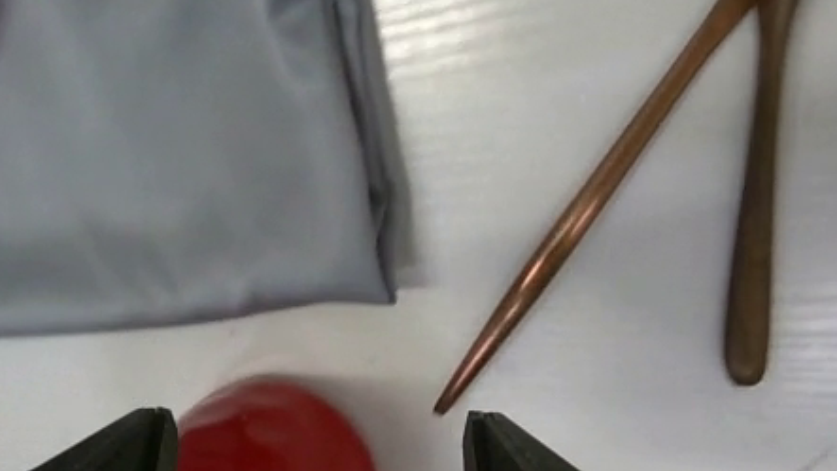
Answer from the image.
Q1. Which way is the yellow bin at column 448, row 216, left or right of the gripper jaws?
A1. not in view

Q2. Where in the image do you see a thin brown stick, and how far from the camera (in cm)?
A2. column 603, row 186, 20 centimetres

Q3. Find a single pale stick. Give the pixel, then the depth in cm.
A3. single pale stick not visible

